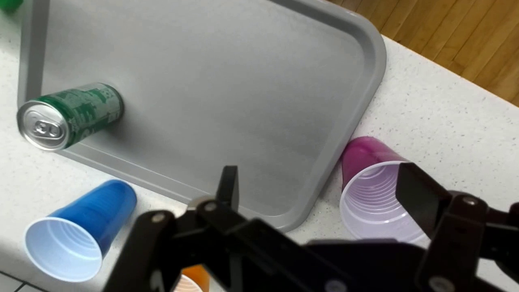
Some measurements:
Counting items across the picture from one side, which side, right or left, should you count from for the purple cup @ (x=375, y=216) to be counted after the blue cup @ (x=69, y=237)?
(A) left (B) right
(A) left
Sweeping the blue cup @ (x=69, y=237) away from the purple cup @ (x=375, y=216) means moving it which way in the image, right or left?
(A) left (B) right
(A) left
